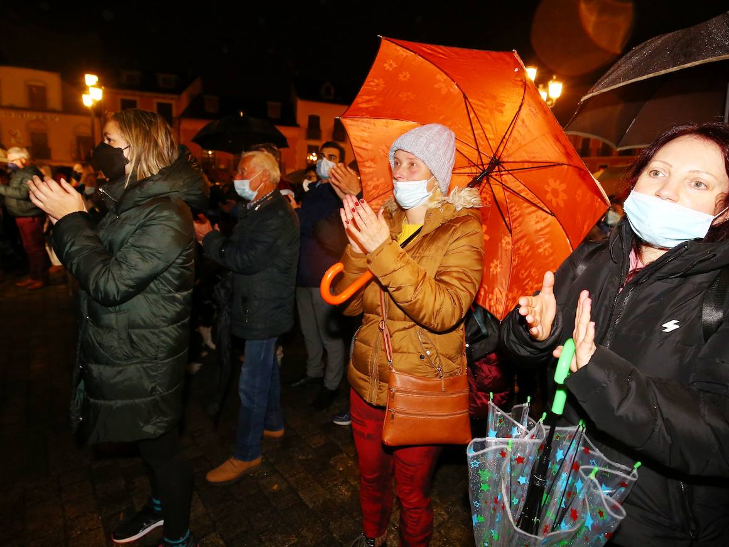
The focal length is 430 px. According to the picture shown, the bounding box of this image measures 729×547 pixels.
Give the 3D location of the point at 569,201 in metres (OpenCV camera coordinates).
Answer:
(1.11, -0.39, 2.30)

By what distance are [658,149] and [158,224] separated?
230cm

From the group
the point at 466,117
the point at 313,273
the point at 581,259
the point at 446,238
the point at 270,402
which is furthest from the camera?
the point at 313,273

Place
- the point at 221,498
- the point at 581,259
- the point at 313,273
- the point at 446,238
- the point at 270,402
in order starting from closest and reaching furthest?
the point at 581,259 < the point at 446,238 < the point at 221,498 < the point at 270,402 < the point at 313,273

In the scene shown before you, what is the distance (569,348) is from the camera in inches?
48.8

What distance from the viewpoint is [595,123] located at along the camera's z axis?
3557mm

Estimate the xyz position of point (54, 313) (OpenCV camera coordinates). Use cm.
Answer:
(-511, 65, 725)

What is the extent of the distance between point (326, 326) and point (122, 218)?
2639 mm

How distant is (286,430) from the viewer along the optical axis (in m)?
4.15

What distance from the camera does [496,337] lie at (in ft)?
9.03

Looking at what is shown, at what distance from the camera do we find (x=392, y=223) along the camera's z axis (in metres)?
2.59

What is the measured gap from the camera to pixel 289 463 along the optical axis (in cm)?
364

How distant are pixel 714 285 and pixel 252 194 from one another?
3.05 metres

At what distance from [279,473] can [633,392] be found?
3010mm

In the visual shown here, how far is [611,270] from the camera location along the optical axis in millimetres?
1679

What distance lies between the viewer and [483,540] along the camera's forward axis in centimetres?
135

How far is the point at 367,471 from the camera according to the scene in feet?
8.19

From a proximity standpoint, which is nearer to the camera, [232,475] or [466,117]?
[466,117]

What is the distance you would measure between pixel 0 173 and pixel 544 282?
42.2ft

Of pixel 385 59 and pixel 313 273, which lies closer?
pixel 385 59

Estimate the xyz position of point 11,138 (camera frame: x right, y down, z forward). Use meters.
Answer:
(-26.48, -10.15, 33.04)

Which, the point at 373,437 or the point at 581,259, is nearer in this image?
the point at 581,259

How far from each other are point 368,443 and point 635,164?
1.94 metres
